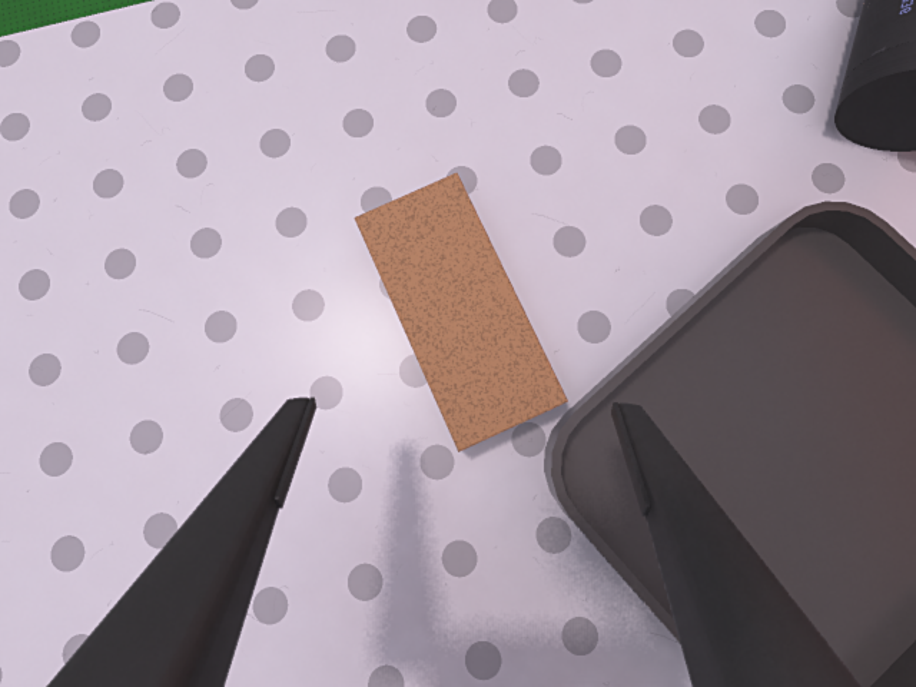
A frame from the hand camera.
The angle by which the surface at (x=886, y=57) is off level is 59 deg.
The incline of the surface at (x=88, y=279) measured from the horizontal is 0 deg.
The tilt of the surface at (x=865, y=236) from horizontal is 90 deg.
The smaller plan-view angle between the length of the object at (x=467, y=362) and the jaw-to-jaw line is 65 deg.
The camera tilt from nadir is 9 deg.
